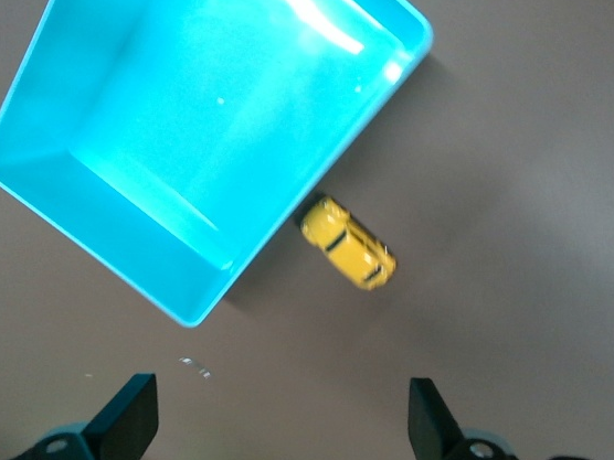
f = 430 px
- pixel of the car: <350, 244>
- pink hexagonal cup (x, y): Not in this picture.
